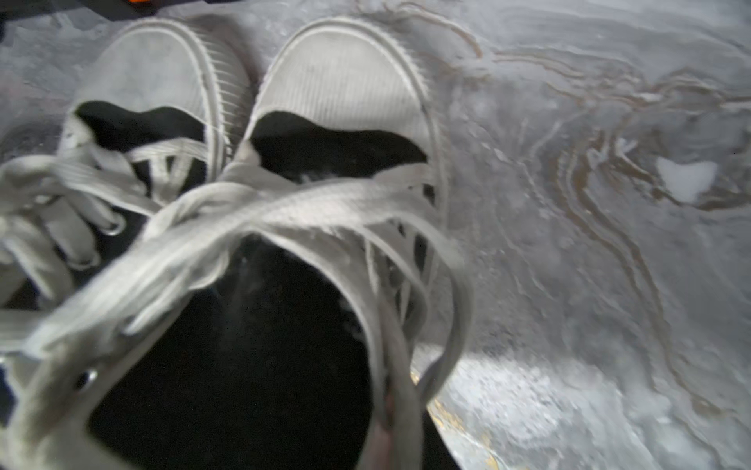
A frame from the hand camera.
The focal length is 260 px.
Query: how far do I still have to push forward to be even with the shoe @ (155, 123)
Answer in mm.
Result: 93
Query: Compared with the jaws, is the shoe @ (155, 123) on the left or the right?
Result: left
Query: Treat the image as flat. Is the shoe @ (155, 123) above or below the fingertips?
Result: above
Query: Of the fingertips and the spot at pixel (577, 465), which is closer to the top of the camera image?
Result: the fingertips
